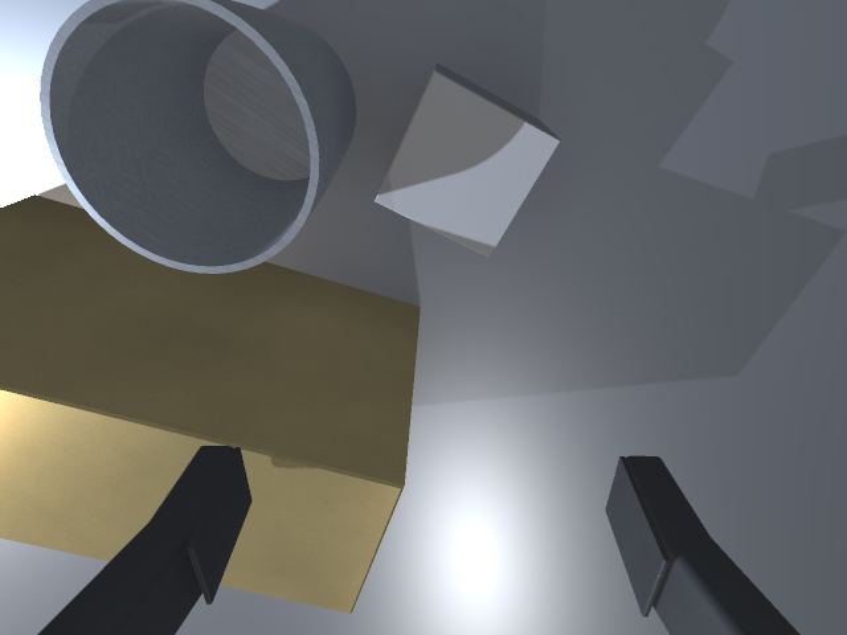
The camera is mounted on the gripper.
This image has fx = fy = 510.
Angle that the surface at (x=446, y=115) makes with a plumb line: 90°
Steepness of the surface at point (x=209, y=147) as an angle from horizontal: 86°
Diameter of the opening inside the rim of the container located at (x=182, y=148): 6cm
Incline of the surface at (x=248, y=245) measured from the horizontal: 89°
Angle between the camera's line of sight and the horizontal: 61°
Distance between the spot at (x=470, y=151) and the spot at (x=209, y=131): 11cm
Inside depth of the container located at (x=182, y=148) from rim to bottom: 8cm
